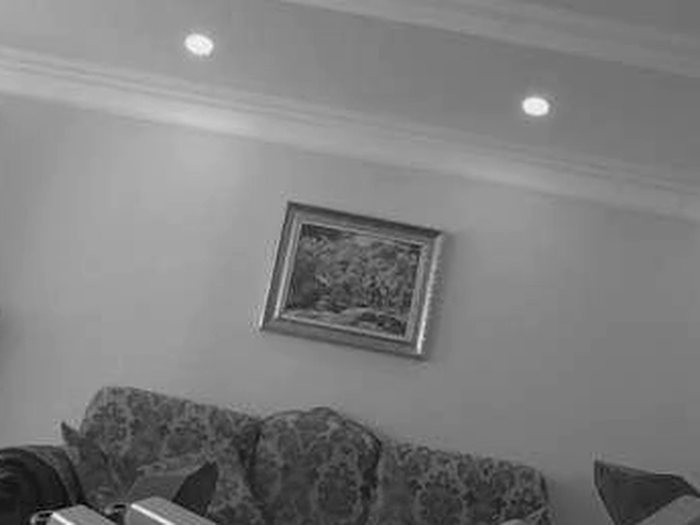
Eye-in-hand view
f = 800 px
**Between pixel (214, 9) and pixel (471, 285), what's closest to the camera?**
Of pixel (214, 9) and pixel (471, 285), nearest the camera position is pixel (214, 9).

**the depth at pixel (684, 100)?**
Pixel (684, 100) appears at a camera distance of 3.31m.

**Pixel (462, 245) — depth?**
The picture puts pixel (462, 245) at a depth of 3.96m.

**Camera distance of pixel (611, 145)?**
From where the picture was taken, pixel (611, 145) is about 3.87m away.

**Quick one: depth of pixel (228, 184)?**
Seen from the camera, pixel (228, 184) lies at a depth of 4.02m.

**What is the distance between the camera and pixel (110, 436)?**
Along the camera's viewing axis, pixel (110, 436) is 3.40m out.

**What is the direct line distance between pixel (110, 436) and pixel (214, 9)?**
Going straight from pixel (110, 436) to pixel (214, 9) covers 1.85m.

